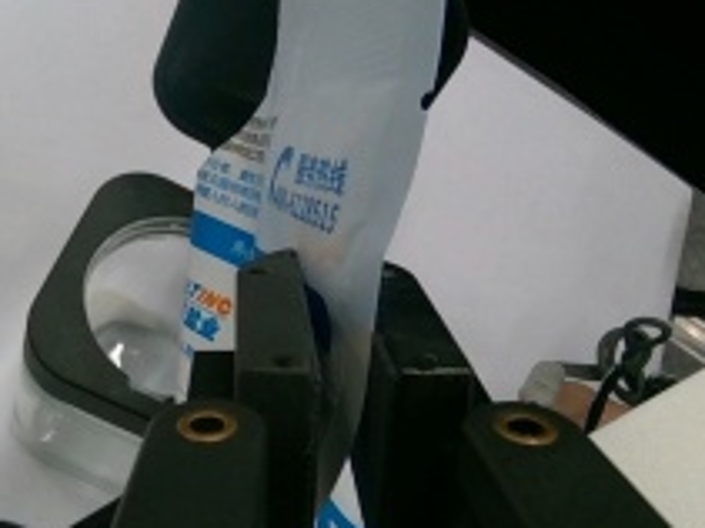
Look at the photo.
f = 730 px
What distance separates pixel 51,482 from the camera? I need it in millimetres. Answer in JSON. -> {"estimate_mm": 232}
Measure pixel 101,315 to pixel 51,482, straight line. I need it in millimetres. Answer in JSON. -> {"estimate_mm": 67}
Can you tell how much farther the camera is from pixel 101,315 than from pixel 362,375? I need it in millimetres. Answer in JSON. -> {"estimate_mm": 182}
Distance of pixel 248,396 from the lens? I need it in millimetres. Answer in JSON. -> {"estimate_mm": 80}
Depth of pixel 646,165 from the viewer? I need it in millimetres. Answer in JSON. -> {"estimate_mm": 488}
